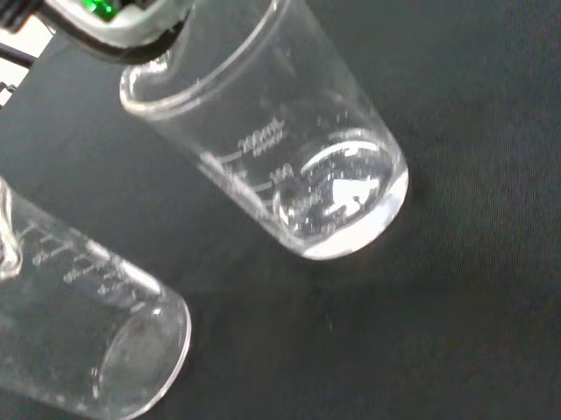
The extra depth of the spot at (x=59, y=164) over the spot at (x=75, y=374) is 24 cm.
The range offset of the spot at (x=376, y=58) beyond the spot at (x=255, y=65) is 13 cm.
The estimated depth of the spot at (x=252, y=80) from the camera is 15 cm.
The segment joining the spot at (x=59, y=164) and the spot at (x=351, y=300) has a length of 32 cm.
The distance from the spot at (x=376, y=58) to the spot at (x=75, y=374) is 20 cm.
